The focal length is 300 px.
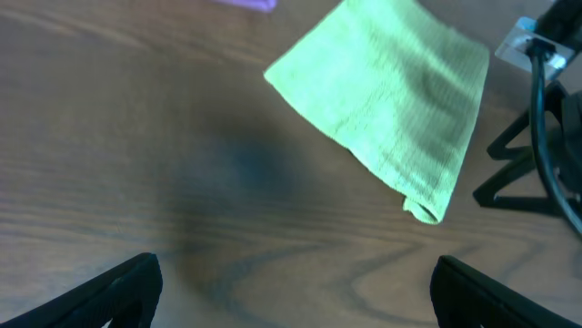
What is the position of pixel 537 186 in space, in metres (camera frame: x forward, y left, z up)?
(0.402, -0.336, -0.029)

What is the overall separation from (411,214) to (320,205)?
106 millimetres

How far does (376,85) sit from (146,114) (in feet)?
0.846

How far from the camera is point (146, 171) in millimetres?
241

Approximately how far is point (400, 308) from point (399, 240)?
0.208 feet

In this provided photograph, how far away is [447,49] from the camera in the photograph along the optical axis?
44.2 centimetres

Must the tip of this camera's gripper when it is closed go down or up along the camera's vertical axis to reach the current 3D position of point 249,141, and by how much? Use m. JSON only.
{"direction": "up", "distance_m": 0.056}

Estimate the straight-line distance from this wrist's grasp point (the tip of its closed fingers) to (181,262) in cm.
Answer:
16.3

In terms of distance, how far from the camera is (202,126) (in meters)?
0.271

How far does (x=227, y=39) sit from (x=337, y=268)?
10.09 inches

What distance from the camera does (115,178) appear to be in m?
0.232

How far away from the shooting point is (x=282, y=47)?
0.335 m

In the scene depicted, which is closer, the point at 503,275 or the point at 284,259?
the point at 284,259

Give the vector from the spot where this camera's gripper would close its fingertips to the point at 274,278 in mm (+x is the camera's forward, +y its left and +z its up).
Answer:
(152, 15, -61)

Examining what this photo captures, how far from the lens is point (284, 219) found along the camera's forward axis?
26.7 cm

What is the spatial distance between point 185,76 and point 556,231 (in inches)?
19.32

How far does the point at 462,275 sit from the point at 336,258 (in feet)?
0.657

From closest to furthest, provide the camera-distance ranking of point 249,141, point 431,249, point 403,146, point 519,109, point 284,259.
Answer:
point 284,259 < point 249,141 < point 431,249 < point 403,146 < point 519,109

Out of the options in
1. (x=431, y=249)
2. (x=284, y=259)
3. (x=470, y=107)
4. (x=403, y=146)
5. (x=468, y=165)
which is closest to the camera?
(x=284, y=259)

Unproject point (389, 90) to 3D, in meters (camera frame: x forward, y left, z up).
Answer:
(0.364, -0.119, 0.092)

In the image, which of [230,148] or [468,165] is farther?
[468,165]

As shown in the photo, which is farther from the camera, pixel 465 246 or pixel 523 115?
pixel 465 246

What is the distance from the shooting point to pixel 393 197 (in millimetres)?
316

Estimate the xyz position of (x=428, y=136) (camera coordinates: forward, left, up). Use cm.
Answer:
(36.1, -16.6, 3.5)

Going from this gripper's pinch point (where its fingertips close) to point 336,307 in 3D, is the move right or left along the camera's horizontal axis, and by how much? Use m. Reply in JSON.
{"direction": "right", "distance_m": 0.039}

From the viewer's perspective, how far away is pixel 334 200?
11.45 inches

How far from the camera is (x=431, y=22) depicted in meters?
0.451
